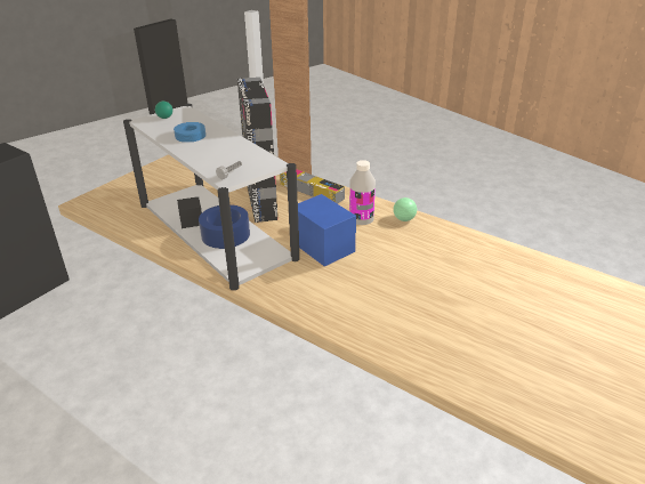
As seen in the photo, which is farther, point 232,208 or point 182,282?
point 182,282

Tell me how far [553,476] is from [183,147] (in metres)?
1.477

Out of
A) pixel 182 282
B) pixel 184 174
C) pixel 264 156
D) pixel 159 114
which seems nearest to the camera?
pixel 264 156

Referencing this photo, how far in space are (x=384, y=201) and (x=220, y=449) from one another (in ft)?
3.290

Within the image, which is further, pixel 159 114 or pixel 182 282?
pixel 182 282

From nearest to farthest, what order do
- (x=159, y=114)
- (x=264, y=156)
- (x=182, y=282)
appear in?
(x=264, y=156), (x=159, y=114), (x=182, y=282)

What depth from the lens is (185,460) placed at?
1848 millimetres

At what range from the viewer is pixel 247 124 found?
1.243 m

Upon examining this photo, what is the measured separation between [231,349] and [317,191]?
1.017 meters

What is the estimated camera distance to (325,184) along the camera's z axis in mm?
1460

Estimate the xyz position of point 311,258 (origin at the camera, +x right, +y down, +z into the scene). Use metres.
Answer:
(-0.025, 0.036, 1.261)

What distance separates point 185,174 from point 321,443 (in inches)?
38.19

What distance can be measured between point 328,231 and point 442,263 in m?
0.261

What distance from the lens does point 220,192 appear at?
41.14 inches

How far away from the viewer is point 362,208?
1344 mm

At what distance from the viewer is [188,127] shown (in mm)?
1257

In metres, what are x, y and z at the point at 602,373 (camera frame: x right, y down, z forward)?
(0.475, 0.224, 0.977)

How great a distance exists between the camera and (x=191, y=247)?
4.258 feet

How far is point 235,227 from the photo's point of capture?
4.136 feet

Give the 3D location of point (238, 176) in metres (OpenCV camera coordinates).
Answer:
(-0.160, -0.125, 1.096)

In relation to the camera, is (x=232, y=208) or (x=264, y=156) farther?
(x=232, y=208)

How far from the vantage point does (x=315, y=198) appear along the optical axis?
1288 mm

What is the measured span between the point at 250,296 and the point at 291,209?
19.4 centimetres
